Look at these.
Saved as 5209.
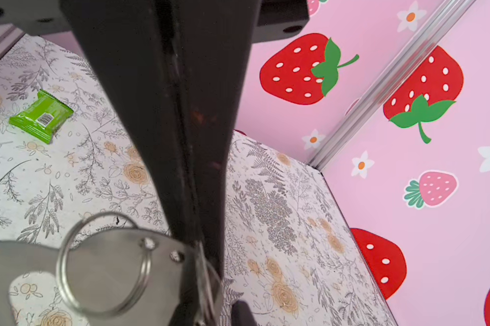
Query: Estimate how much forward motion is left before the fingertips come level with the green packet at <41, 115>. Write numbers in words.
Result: Fourteen inches.
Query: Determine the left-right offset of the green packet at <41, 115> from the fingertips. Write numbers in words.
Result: Left nine inches.
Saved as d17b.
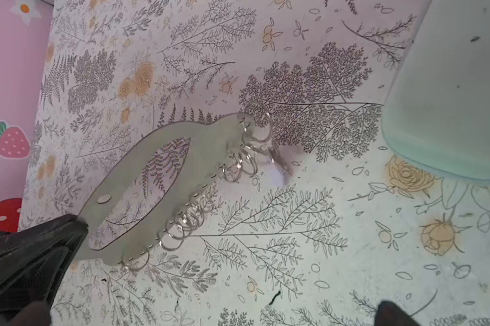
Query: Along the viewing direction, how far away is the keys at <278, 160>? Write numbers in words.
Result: Eleven inches.
